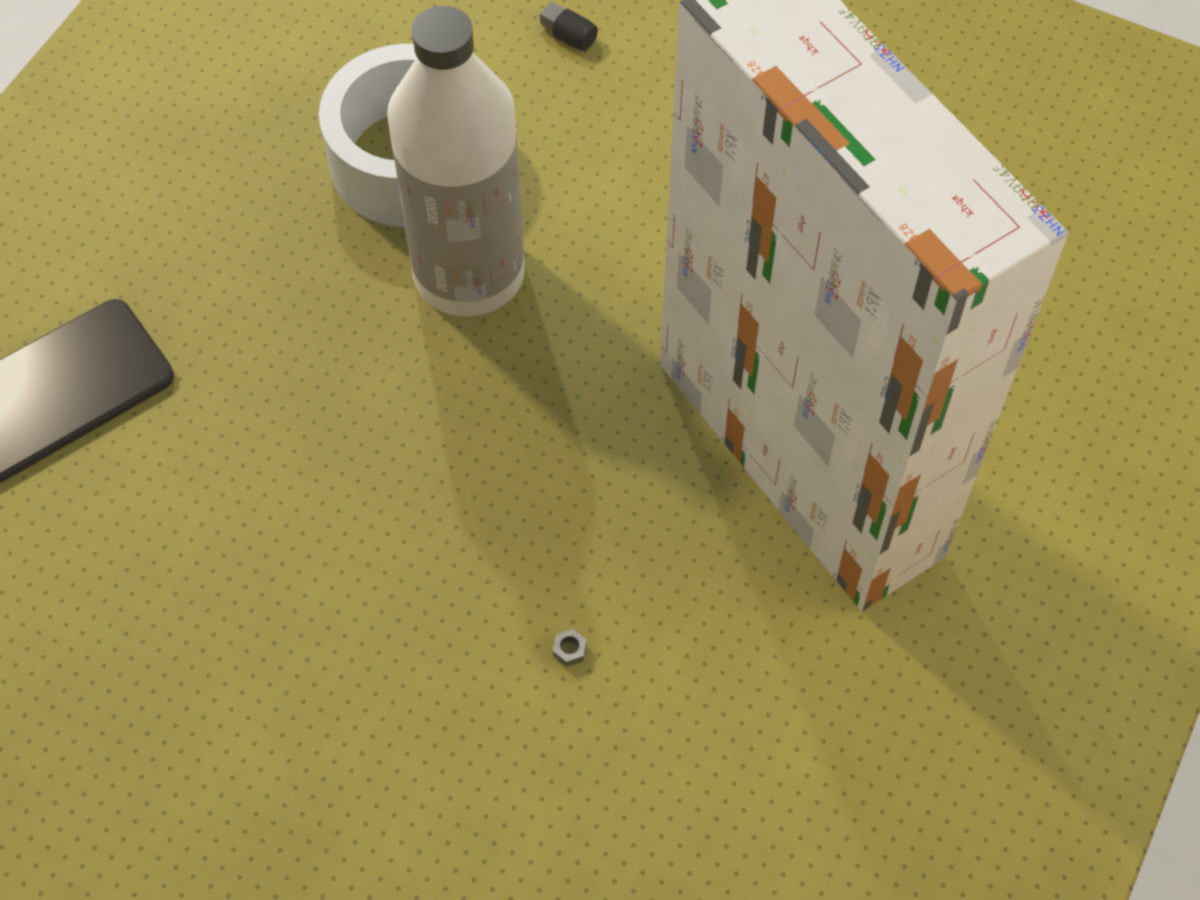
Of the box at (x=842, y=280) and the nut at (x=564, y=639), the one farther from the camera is the nut.
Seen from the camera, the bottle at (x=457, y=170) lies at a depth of 37.3 inches.
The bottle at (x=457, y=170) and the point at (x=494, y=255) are 3.4 inches apart.
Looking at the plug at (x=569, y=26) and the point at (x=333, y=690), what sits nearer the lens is the point at (x=333, y=690).
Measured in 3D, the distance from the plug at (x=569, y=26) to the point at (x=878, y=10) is 7.9 inches.
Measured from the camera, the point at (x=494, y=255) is 40.3 inches away.
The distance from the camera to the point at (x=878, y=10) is 46.5 inches.
